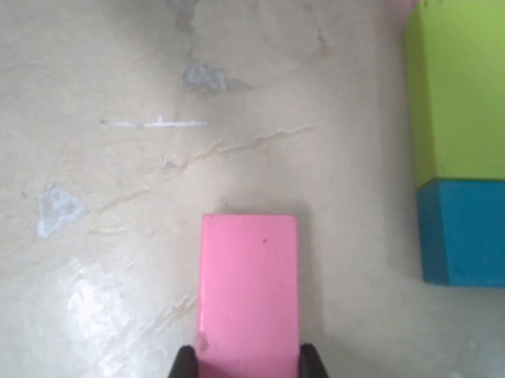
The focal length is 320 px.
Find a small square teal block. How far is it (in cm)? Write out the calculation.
Pixel: (485, 222)
Opposite edges: (488, 181), (488, 286)
Size in the image = 286 - 181 = 105 px
Actual size ≈ 2.8 cm
Distance = focal length · actual size / size in the image = 320 · 2.8 / 105 = 8.5 cm
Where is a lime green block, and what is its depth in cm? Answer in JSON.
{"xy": [469, 107], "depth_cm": 10.0}
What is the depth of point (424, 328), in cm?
10.0
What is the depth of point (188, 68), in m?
0.125
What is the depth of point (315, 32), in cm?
12.6
